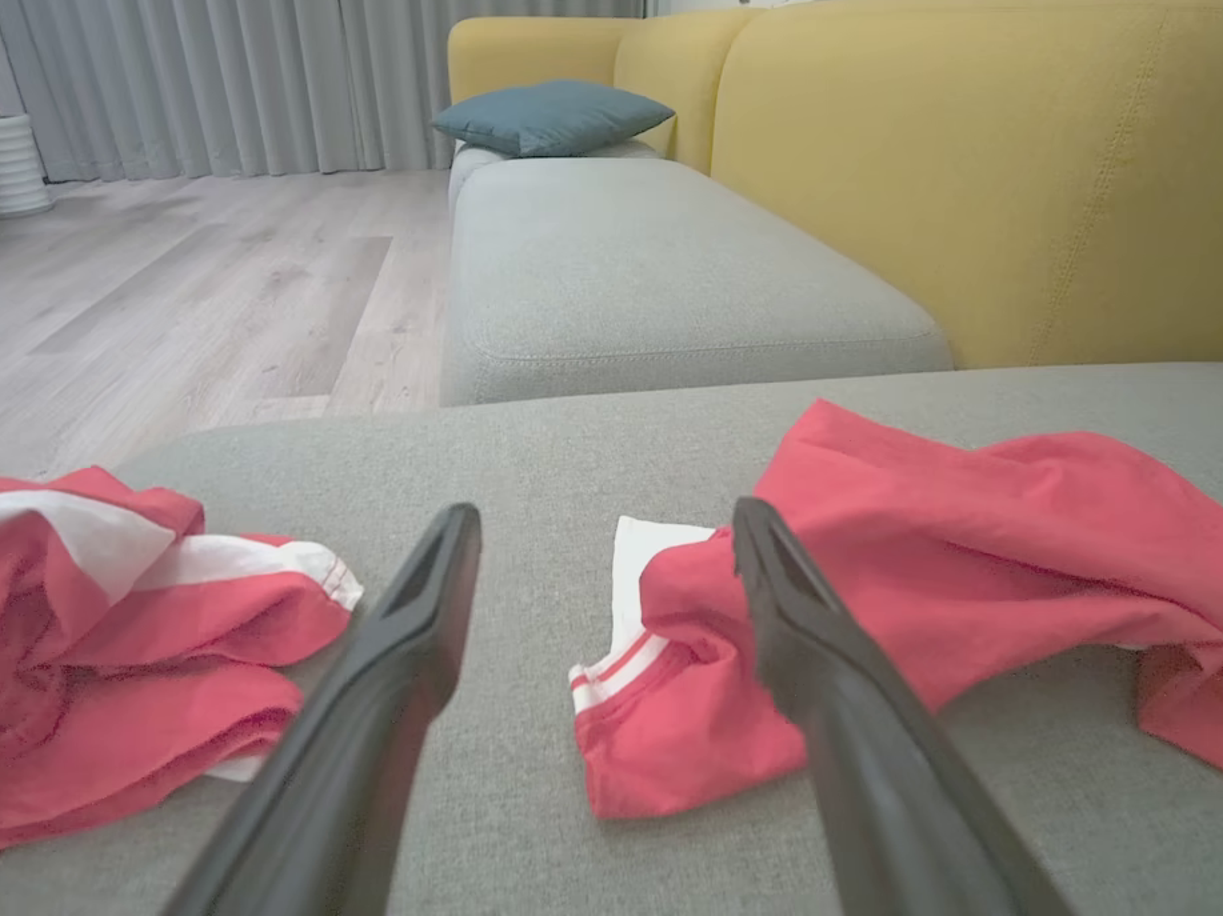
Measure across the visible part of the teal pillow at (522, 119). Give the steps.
Physical size ≈ 64.2 cm
Opposite edges: (434, 124), (672, 112)
Size in pixels = √((672 - 434)² + (124 - 112)²) = 238 px
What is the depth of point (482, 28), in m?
2.51
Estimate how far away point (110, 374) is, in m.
1.35
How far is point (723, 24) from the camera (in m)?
1.52
